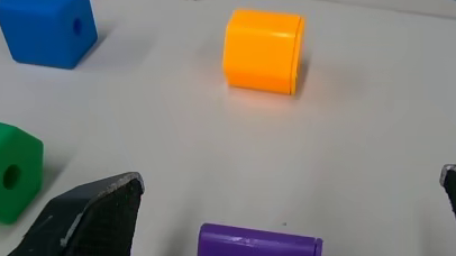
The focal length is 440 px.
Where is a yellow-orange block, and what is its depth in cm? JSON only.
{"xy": [264, 40], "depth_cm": 17.6}
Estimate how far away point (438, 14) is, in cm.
25.9
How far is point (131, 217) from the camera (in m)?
0.098
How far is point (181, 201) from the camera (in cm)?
14.4
